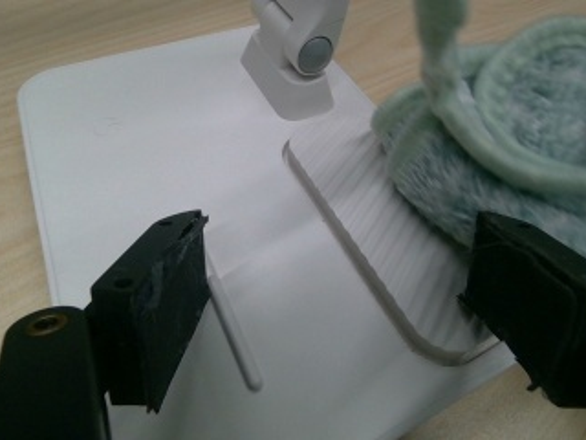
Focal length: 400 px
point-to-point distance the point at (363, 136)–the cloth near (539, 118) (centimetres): 5.2
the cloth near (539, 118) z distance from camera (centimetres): 10.8
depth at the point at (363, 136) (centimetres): 13.6
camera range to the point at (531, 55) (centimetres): 10.7
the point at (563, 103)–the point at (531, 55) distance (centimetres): 1.6
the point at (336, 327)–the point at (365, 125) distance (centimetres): 7.7
